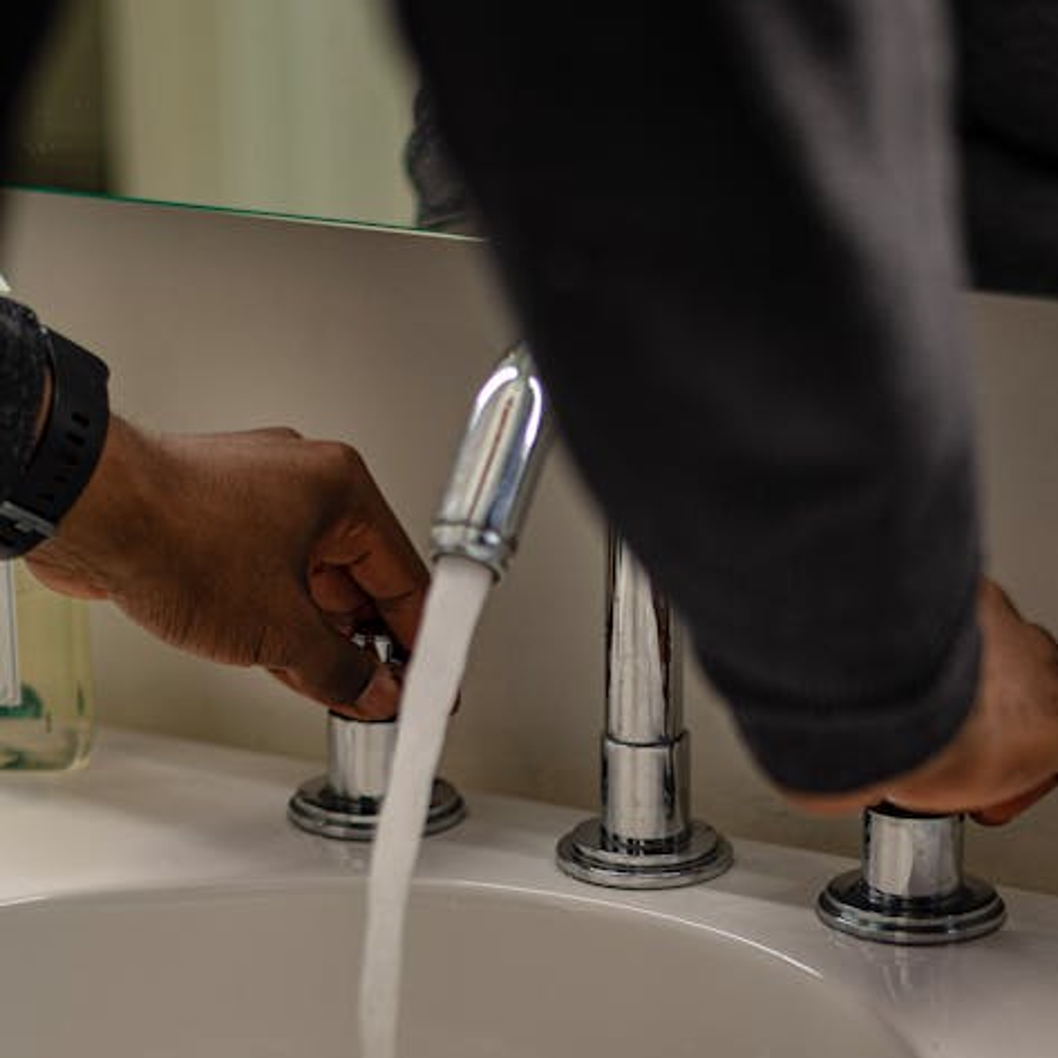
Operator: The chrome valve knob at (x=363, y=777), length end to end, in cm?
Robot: roughly 7.1 cm
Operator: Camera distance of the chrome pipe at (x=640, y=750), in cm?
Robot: roughly 128.1 cm
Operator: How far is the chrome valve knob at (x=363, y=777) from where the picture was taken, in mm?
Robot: roughly 1324 mm
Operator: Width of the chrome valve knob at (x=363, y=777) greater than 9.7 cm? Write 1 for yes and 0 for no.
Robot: 0
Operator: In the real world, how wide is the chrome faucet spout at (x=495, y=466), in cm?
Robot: roughly 2.4 cm
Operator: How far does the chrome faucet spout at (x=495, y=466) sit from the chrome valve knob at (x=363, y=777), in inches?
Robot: roughly 8.1 in
